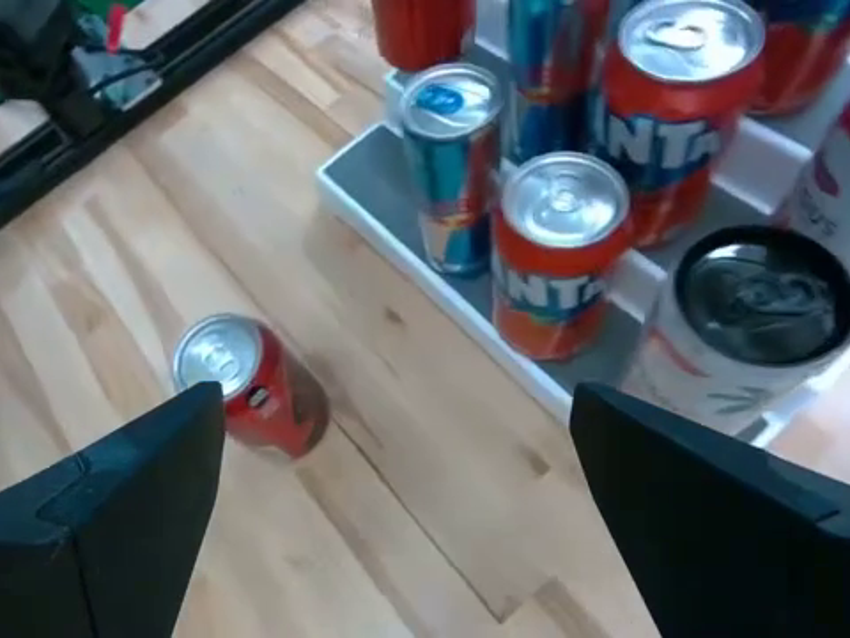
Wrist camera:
The slim black-topped can @ (753, 318): nearer than 3 inches to the end effector's fingertips? No
Determine if the end effector, advanced 4 inches along its pointing direction, would still be short of the blue-and-silver can @ (454, 94). Yes
Is it a move to the right to line the TCP up with the red Fanta can @ (682, 71)? Yes
